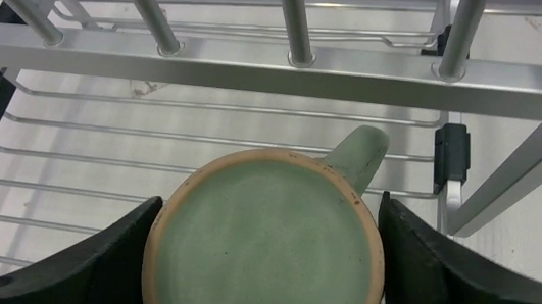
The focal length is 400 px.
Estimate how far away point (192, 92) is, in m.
0.336
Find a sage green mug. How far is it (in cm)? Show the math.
Location: (264, 281)
Endpoints: (143, 262), (383, 262)
Apparent span = 383 - 143 = 240 px
True span ≈ 6.8 cm
Distance from the camera = focal length · true span / apparent span = 400 · 6.8 / 240 = 11.3 cm
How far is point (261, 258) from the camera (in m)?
0.117
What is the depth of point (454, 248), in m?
0.097
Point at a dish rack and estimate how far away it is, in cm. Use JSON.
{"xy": [271, 71], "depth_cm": 8.2}
